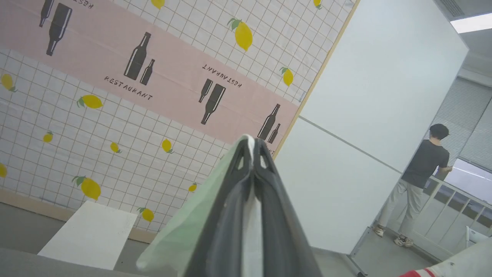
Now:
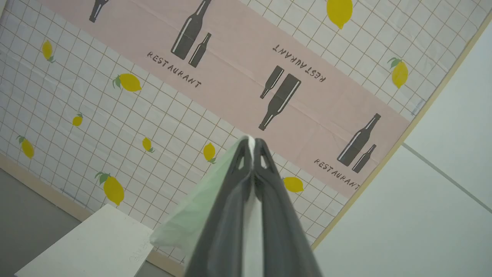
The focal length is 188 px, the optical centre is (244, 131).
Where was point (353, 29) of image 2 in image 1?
[254, 50]
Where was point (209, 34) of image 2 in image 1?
[153, 59]
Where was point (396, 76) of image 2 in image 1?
[285, 79]
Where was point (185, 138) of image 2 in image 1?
[145, 138]
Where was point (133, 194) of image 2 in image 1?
[109, 188]
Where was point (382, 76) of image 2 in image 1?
[277, 79]
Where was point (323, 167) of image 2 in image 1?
hidden
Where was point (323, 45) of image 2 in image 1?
[236, 62]
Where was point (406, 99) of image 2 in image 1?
[294, 92]
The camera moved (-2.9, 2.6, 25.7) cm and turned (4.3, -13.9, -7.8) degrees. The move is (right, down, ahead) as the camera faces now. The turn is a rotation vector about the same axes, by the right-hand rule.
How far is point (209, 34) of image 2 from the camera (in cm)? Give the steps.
Same point in image 1: (153, 59)
Lens distortion: small
Without the rotation = (153, 59) rotated by (-4.3, 13.9, 7.8) degrees = (214, 72)
Disparity in y = 72 − 34 = 38 px
Pixels from centre = 72 − 131 = -59 px
Depth = (focal length × move down − pixels from centre × move ahead) / disparity = (188 × 2.6 − (-59) × 25.7) / 38 = (488.8 − (-1516.3)) / 38 = 2005.1 / 38 = 52.8 cm
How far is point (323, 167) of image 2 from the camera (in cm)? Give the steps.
Same point in image 1: hidden, so can't triangulate
Estimated depth ≈ 58.8 cm
